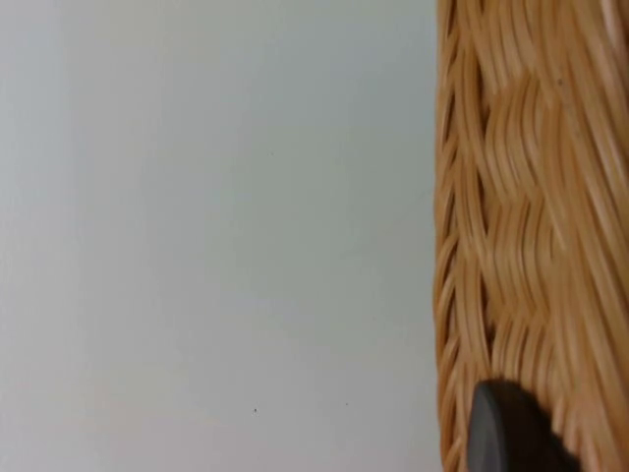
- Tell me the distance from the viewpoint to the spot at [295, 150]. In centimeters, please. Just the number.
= 25.4
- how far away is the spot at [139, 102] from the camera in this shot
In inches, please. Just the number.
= 9.5
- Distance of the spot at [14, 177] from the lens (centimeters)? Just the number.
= 22.2
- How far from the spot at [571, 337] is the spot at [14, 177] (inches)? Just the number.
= 8.0
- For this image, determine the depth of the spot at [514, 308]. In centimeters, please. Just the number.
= 10.6
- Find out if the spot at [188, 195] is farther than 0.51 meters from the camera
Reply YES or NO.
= NO
